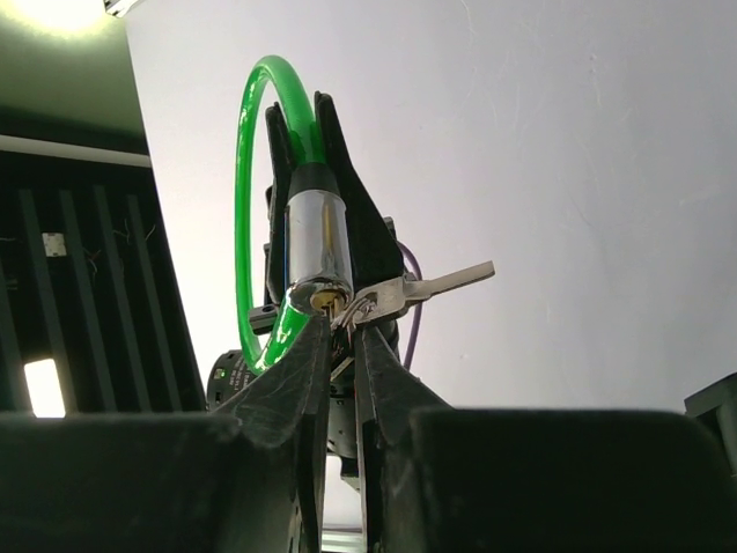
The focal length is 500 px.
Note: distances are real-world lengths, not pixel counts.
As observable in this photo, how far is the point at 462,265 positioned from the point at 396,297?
482 mm

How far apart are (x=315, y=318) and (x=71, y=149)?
2.09m

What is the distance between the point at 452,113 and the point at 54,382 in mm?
1668

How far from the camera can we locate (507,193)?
650 mm

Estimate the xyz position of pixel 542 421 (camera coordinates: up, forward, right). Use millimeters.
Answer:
(-10, 35, 12)

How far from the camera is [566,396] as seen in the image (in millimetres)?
642

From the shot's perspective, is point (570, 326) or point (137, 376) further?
point (137, 376)

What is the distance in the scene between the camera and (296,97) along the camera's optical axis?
194mm

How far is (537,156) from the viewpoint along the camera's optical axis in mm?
629

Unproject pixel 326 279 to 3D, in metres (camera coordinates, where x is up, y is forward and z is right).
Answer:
(-0.001, 0.163, -0.014)

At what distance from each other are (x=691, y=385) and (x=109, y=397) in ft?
6.02

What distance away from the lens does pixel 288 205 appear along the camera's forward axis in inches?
7.47

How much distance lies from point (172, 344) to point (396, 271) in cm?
202.9

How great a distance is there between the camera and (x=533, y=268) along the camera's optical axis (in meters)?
0.64

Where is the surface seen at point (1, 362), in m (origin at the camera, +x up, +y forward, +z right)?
(-0.278, 1.568, -1.187)

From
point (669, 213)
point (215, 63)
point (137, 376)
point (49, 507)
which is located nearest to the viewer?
point (49, 507)

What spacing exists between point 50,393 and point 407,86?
1.64m

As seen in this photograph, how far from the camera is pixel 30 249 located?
1698 millimetres

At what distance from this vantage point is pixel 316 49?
757 millimetres

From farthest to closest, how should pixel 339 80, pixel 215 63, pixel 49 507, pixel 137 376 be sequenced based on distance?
1. pixel 137 376
2. pixel 215 63
3. pixel 339 80
4. pixel 49 507

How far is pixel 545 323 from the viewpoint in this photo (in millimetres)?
645

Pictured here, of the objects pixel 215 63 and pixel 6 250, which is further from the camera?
pixel 6 250

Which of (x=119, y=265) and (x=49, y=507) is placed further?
(x=119, y=265)
